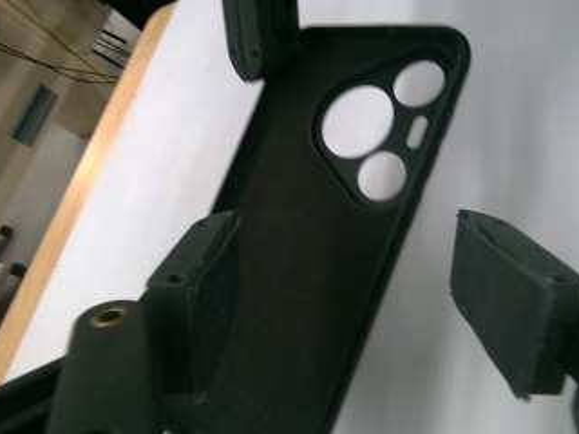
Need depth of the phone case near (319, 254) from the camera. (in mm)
137 millimeters
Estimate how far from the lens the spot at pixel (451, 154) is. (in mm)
218 millimeters
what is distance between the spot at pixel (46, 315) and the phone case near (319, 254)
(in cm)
32 centimeters
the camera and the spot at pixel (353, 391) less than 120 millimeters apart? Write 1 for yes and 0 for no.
0
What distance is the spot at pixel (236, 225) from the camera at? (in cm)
10 centimeters
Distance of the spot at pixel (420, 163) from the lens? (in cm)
12 centimeters
